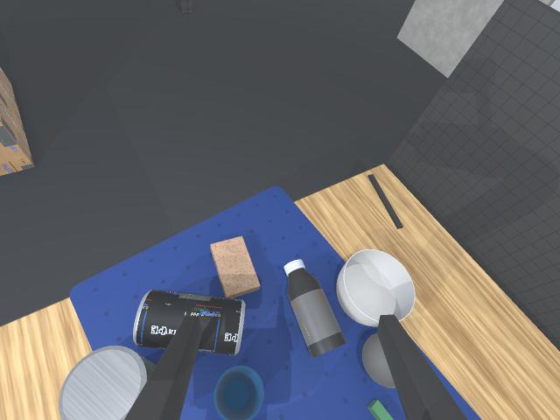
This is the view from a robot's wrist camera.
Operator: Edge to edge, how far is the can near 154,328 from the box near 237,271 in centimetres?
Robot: 1.0
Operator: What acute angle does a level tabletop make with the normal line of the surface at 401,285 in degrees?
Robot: 7
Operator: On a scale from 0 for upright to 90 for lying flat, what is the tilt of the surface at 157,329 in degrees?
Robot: 58
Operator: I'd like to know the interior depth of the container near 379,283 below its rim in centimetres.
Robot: 4.4
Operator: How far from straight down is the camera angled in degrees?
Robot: 35
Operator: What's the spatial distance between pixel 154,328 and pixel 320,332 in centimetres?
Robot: 20.0
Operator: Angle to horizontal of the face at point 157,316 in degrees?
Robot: 8
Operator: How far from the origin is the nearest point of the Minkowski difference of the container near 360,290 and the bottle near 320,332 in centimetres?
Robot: 2.4
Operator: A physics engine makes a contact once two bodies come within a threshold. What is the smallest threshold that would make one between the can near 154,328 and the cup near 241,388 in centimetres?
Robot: 1.5
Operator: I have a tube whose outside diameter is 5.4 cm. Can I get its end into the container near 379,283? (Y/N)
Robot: Y
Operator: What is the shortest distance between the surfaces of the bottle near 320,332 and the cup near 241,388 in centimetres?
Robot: 7.7
